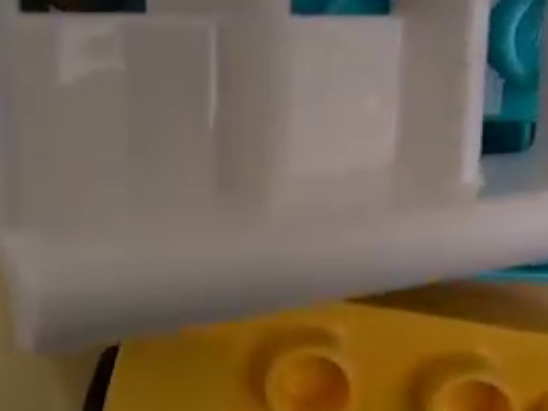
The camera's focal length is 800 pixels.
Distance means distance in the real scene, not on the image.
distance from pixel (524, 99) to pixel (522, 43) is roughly 5 mm
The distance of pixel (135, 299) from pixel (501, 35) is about 45 mm.
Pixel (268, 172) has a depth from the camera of 52 mm.
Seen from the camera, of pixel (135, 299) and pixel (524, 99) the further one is pixel (524, 99).
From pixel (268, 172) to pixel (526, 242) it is 19 mm.
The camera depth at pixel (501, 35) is 72 mm.
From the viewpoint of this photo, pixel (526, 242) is 55 mm away.
